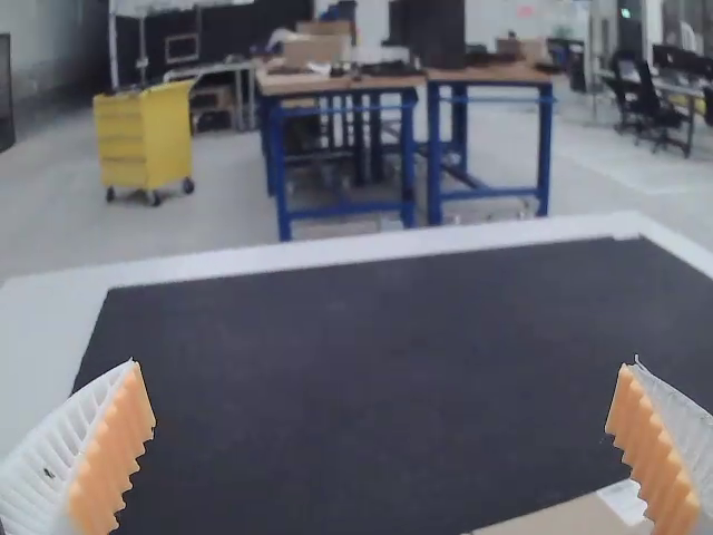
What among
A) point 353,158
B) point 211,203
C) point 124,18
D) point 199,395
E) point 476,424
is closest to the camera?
point 476,424

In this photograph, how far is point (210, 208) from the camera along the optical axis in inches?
163.23

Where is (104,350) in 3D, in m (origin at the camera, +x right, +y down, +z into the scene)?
(-0.369, 0.094, 0.729)

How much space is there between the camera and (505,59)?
10.838ft

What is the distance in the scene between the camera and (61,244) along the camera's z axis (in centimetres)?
355.7

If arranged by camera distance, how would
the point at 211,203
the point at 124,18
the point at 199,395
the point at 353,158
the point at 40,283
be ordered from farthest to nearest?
the point at 124,18, the point at 353,158, the point at 211,203, the point at 40,283, the point at 199,395

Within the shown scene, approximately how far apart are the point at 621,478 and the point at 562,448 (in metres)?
0.071

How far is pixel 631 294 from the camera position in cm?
87.4

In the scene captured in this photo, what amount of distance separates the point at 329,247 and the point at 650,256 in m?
0.584

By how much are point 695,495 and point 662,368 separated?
0.654 meters

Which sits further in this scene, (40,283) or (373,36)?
(373,36)

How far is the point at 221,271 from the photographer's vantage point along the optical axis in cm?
99.6

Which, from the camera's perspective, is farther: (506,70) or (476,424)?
(506,70)

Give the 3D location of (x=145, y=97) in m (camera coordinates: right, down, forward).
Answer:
(-1.780, -1.349, 4.085)

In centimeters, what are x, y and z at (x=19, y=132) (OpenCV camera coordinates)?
(-527.4, -211.9, 711.4)

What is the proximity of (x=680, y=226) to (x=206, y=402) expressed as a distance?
12.689ft

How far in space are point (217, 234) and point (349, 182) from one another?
126.1cm

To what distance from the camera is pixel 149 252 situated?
11.069 ft

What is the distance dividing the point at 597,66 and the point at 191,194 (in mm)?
5740

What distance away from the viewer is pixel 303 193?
14.140 feet

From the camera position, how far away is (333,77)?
3.097m

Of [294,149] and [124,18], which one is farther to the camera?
[124,18]

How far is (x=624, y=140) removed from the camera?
6647 mm
